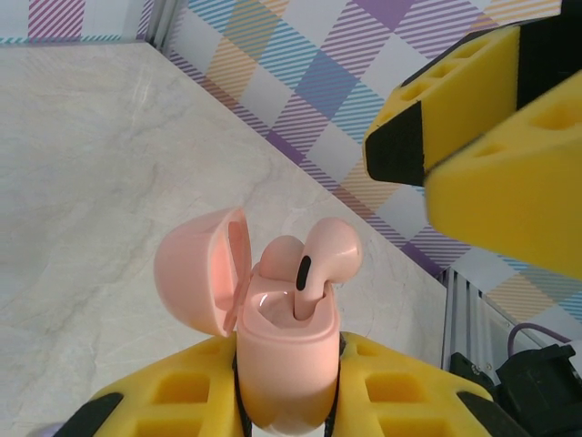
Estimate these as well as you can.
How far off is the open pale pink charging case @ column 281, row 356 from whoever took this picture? around 2.4 inches
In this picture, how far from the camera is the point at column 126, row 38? around 26.1 inches
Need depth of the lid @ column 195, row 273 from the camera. around 2.5 inches
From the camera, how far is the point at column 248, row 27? around 25.7 inches
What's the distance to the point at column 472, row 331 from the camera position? around 22.7 inches
